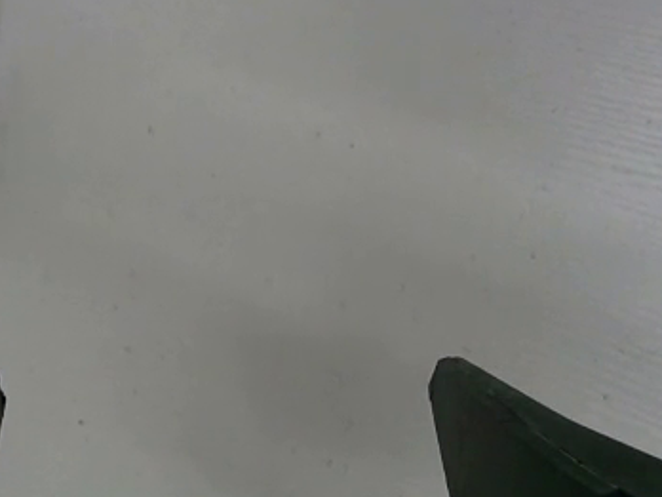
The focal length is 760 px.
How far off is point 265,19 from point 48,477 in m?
0.247

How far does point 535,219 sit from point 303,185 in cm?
9.1

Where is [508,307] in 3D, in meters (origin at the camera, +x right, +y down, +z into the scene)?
(0.065, 0.022, 0.287)

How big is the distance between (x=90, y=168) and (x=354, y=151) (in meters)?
0.131

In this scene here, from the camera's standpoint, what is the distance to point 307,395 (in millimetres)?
316

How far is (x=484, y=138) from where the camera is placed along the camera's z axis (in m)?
0.288

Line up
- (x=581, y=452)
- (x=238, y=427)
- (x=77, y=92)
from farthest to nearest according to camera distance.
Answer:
(x=77, y=92)
(x=238, y=427)
(x=581, y=452)

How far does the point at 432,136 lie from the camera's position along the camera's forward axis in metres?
0.294

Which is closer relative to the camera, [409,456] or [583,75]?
[583,75]

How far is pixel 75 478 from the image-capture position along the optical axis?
0.360m

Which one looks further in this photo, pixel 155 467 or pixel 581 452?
pixel 155 467

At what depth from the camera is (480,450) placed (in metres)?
0.121

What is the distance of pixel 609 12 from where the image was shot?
0.893 ft

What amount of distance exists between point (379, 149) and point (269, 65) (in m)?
0.060

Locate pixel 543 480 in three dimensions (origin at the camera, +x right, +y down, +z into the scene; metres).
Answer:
(0.026, 0.029, 0.096)

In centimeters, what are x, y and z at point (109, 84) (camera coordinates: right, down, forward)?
(-10.3, -7.6, 34.2)

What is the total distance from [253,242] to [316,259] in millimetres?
29

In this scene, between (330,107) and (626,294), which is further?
(330,107)

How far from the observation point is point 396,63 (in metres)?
0.297

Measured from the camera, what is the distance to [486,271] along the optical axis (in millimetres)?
290

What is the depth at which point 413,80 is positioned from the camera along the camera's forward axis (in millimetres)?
296

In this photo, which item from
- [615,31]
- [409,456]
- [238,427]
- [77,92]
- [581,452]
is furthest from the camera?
[77,92]

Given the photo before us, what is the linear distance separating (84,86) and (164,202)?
7.1 centimetres
